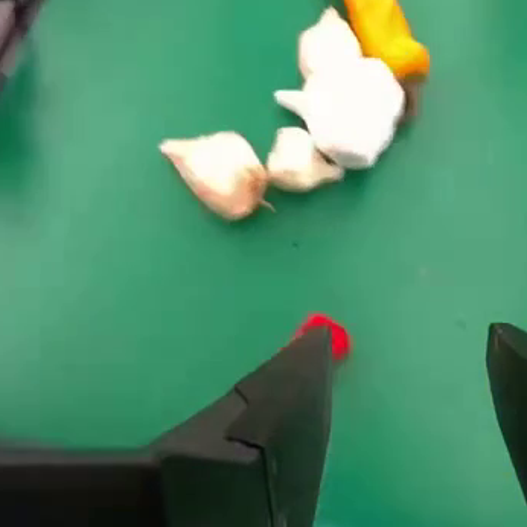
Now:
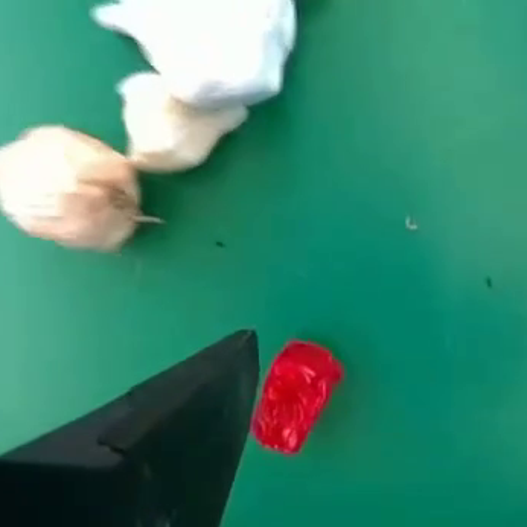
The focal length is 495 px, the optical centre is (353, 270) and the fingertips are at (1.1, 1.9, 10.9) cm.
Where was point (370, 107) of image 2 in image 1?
[417, 199]
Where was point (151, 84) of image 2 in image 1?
[301, 134]
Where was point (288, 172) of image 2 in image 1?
[354, 219]
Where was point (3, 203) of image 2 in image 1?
[184, 170]
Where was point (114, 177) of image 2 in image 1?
[260, 174]
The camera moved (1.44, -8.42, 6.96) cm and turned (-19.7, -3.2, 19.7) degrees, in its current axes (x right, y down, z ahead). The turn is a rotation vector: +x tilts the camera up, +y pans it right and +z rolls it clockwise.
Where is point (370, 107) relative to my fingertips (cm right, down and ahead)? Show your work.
Same point in image 1: (417, 199)
Lens distortion: small
Corrected for the turn = (417, 199) rotated by (19.7, 3.2, -19.7) degrees = (392, -16)
Shift in y = -16 - 107 = -123 px
Pixels from centre = -16 - 270 = -286 px
Depth = (focal length * move down - pixels from centre * move ahead) / shift = (495 * (-8.42) - (-286) * 6.96) / (-123) = (-4167.9 - (-1990.56)) / (-123) = -2177.34 / (-123) = 17.7 cm
Right of the camera = (x - centre x) * depth / focal length = (370 - 353) * 17.7 / 495 = 0.6 cm
Down from the camera = (y - centre y) * depth / focal length = (107 - 270) * 17.7 / 495 = -5.8 cm
Offset = (right, down, depth) - fingertips = (0.6, -5.8, 17.7) - (1.1, 1.9, 10.9) = (-0.5, -7.7, 6.8) cm
Between the fingers? no
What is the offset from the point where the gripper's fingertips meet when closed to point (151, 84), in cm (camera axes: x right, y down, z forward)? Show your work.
Same point in image 1: (301, 134)
Lens distortion: small
Corrected for the turn = (301, 134) rotated by (19.7, 3.2, -19.7) degrees = (240, -44)
Shift in y = -44 - 84 = -128 px
Pixels from centre = -44 - 270 = -314 px
Depth = (focal length * move down - pixels from centre * move ahead) / shift = (495 * (-8.42) - (-314) * 6.96) / (-128) = (-4167.9 - (-2185.44)) / (-128) = -1982.46 / (-128) = 15.5 cm
Right of the camera = (x - centre x) * depth / focal length = (151 - 353) * 15.5 / 495 = -6.3 cm
Down from the camera = (y - centre y) * depth / focal length = (84 - 270) * 15.5 / 495 = -5.8 cm
Offset = (right, down, depth) - fingertips = (-6.3, -5.8, 15.5) - (1.1, 1.9, 10.9) = (-7.4, -7.7, 4.6) cm
Between the fingers? no
